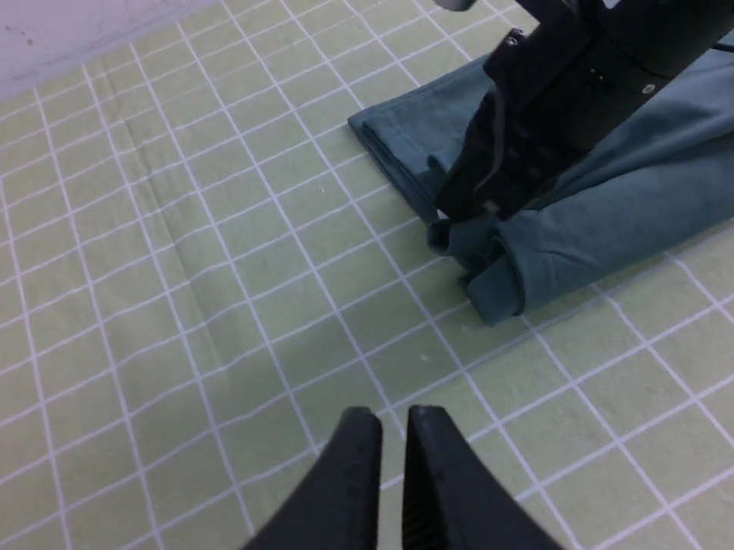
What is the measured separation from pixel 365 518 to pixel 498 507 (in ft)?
0.052

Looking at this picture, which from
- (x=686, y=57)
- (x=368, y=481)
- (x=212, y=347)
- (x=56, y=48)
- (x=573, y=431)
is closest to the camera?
(x=368, y=481)

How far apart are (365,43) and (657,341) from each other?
1.175 feet

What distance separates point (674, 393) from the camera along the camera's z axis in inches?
14.42

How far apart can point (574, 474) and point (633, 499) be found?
0.030m

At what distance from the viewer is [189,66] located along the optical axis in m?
0.636

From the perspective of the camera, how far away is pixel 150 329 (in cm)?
46.2

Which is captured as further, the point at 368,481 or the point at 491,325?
the point at 491,325

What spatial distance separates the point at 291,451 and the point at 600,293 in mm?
203

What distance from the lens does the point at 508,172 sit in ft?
1.073

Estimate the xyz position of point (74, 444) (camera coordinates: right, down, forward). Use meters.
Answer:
(-0.177, 0.103, 0.422)

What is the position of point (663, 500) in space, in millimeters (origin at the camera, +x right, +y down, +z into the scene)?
(146, 111, 338)

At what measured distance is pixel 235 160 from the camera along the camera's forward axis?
0.546 meters

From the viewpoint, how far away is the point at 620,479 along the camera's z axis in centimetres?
34.7

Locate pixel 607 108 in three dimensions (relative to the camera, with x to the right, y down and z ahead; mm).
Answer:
(105, -73, 303)

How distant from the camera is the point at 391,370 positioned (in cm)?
40.9

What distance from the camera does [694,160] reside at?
15.56 inches

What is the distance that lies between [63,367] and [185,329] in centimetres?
8.3

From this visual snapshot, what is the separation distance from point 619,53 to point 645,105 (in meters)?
0.134

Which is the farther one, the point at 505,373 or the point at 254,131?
the point at 254,131

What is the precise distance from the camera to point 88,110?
62.3 centimetres

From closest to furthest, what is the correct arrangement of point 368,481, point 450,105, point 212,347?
point 368,481 < point 212,347 < point 450,105

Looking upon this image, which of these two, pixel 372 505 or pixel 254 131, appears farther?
pixel 254 131
